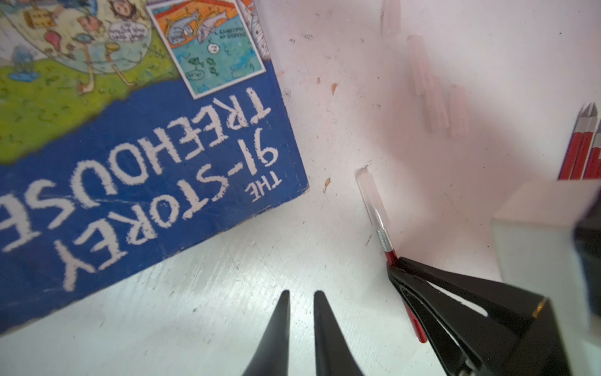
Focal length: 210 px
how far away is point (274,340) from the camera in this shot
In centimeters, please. I'd say 6.6 centimeters.
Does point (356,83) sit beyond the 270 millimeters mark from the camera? No
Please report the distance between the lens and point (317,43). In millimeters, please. Around 140 millimeters.
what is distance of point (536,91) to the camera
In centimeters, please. Roughly 23.3 centimeters.
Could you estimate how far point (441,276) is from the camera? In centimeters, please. About 14.7 centimeters.
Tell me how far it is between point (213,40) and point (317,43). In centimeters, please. Around 7.2 centimeters.
